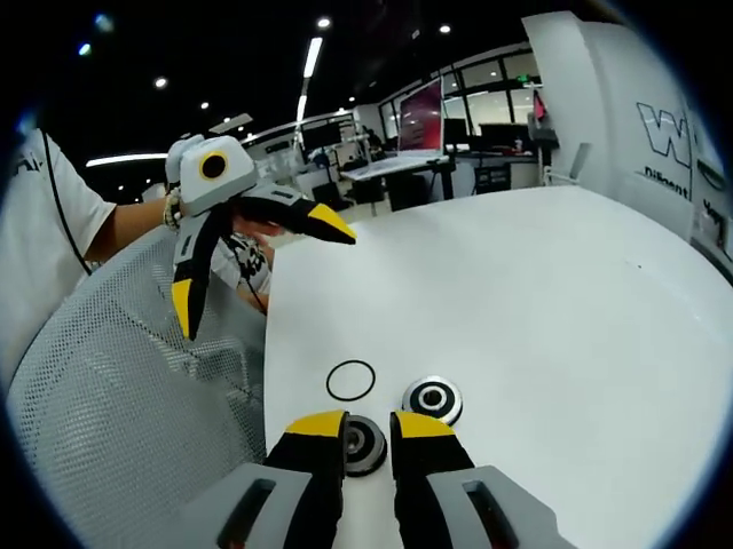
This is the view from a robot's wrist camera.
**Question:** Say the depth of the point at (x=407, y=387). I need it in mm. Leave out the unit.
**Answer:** 180

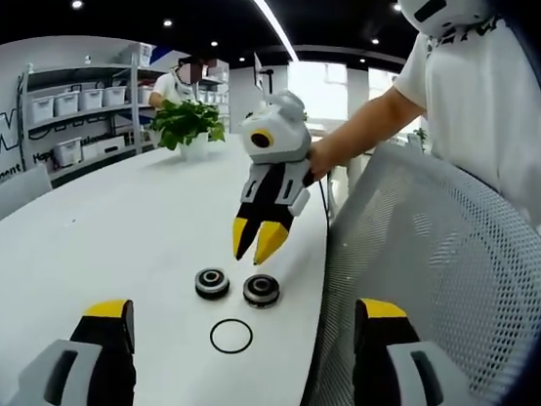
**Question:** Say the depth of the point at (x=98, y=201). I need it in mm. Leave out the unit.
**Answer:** 486

